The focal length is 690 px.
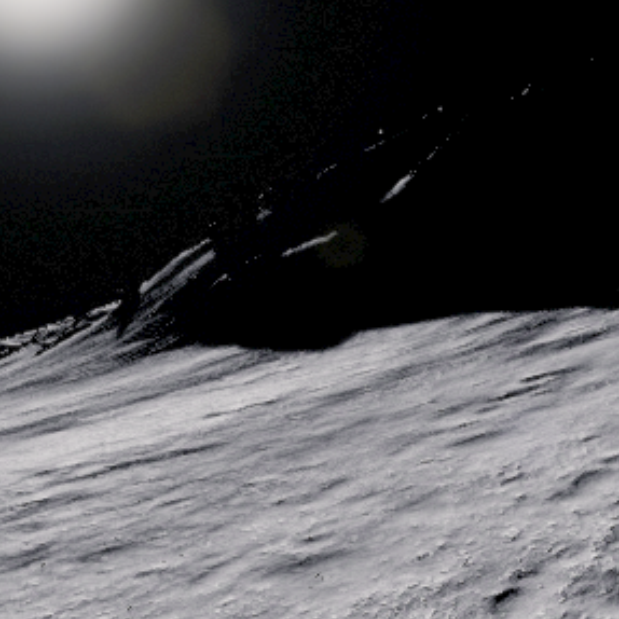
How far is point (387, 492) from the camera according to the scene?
971 centimetres

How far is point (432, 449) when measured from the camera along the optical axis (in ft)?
36.8

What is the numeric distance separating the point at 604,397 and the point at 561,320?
905 centimetres

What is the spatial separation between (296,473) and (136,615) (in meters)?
4.51

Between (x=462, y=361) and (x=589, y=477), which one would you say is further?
(x=462, y=361)

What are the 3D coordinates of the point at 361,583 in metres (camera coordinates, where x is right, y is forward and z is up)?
(0.58, 7.08, -2.86)

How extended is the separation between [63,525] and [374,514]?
6.76 m

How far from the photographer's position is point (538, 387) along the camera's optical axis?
13417mm

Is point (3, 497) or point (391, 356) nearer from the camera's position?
point (3, 497)

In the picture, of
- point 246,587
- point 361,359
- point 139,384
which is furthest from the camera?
point 139,384

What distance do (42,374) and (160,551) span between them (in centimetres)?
5118

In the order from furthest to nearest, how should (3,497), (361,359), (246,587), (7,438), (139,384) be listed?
1. (139,384)
2. (7,438)
3. (361,359)
4. (3,497)
5. (246,587)

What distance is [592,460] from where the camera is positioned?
8.56 metres

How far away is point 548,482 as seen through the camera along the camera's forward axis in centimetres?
827

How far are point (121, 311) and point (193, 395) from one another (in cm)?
5175

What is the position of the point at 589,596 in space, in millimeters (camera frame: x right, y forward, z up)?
(2379, 5445, -2441)

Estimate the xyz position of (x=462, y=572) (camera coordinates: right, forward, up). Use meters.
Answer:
(1.55, 6.61, -2.63)

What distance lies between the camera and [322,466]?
39.8 ft

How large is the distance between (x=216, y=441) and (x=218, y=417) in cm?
346

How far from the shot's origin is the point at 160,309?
6157 centimetres

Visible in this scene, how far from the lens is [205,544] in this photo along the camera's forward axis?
32.2ft

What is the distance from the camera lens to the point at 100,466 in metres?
18.0
